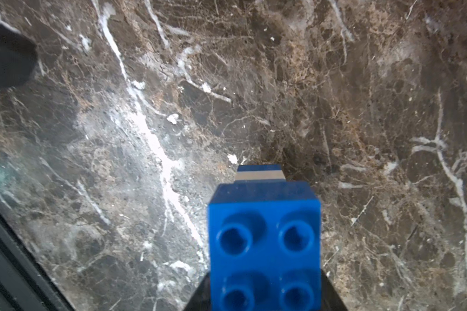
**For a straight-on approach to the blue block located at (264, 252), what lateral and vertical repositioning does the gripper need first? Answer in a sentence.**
The planar move that aligns the end effector with the blue block located at (264, 252) is 0.0 centimetres left and 3.5 centimetres up.

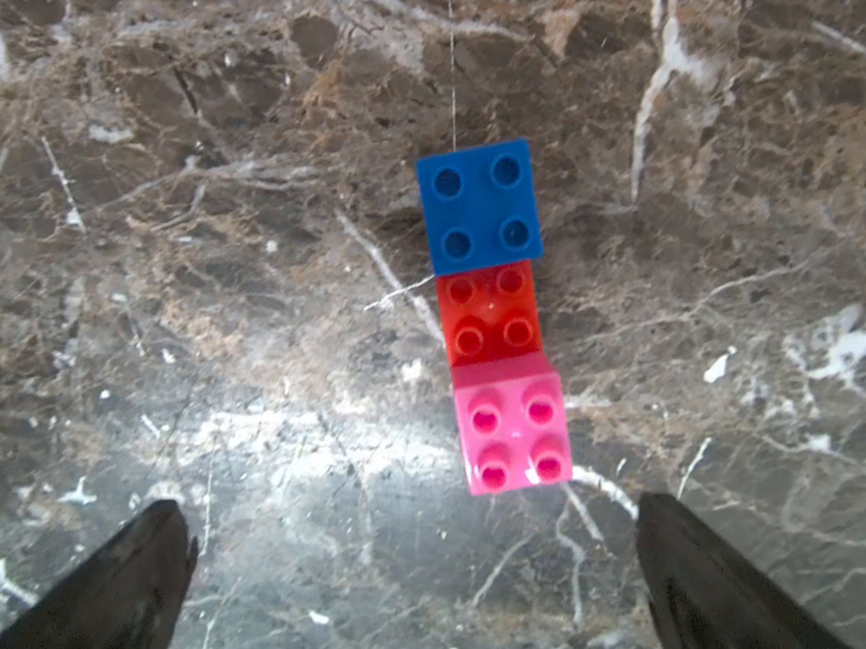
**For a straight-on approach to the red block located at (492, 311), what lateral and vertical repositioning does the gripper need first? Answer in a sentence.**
The planar move that aligns the end effector with the red block located at (492, 311) is 2.5 centimetres right and 0.3 centimetres up.

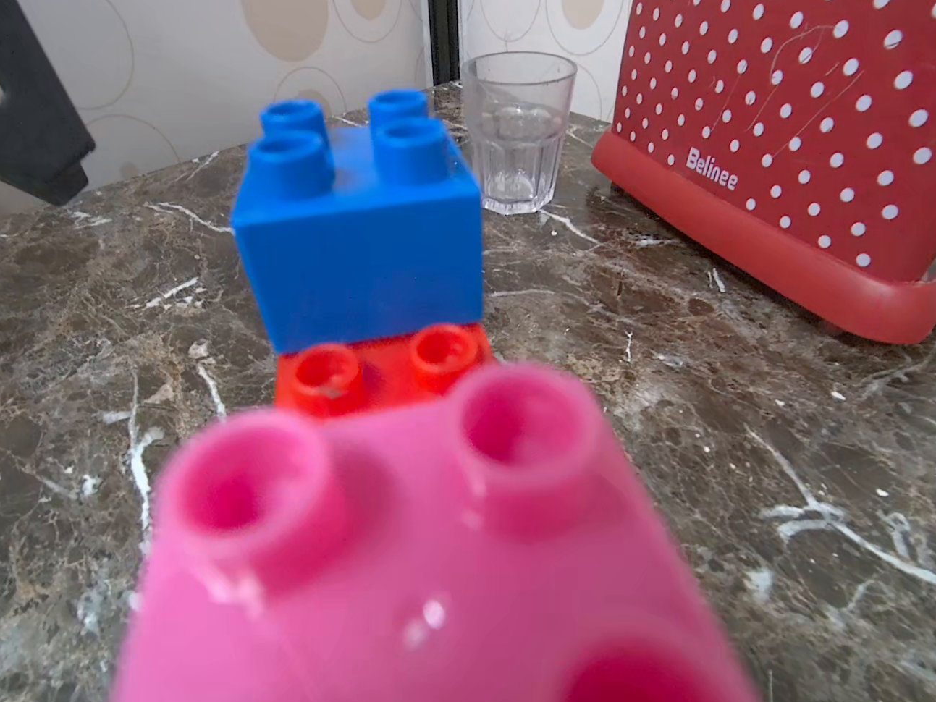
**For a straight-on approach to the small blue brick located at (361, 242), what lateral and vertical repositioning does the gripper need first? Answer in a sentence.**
The planar move that aligns the end effector with the small blue brick located at (361, 242) is 1.3 centimetres left and 7.6 centimetres up.

